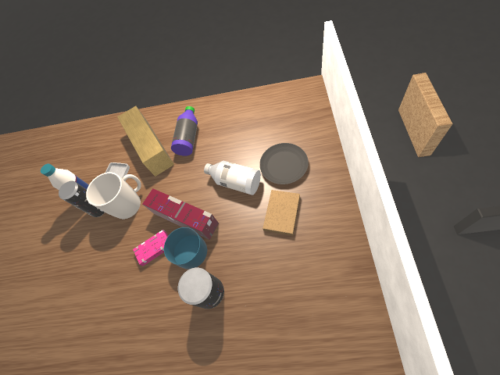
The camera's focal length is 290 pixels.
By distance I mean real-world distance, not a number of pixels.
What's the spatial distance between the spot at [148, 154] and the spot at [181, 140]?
~4 in
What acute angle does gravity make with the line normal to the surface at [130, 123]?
~0 degrees
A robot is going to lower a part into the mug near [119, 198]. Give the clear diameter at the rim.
~4 in
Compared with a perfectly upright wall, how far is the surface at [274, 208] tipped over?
~90 degrees
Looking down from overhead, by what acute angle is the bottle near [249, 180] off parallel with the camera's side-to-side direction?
~23 degrees
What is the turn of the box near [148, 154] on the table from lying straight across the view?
~57 degrees
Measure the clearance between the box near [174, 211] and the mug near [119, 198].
~2 in
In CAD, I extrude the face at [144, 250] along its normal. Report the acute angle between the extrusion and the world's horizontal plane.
~90 degrees
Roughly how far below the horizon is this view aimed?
~61 degrees
